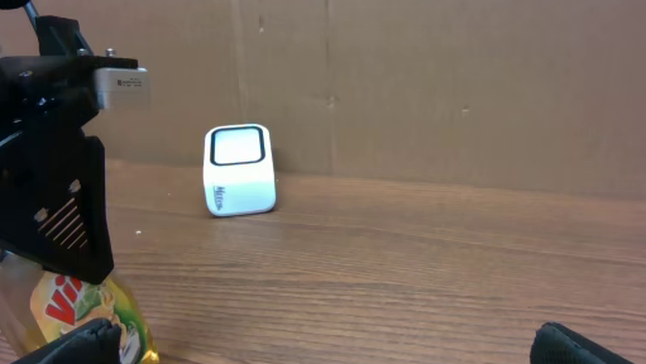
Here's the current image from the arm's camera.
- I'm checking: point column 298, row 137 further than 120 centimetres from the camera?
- No.
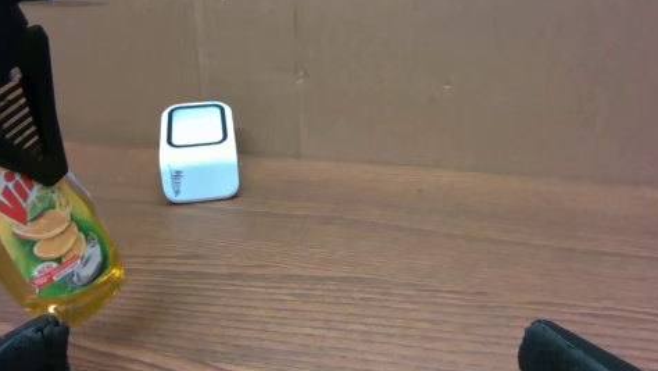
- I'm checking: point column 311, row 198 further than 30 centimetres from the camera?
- Yes.
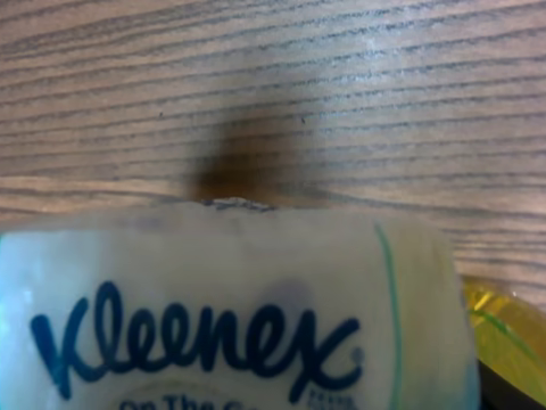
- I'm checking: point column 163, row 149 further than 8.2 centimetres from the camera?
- Yes.
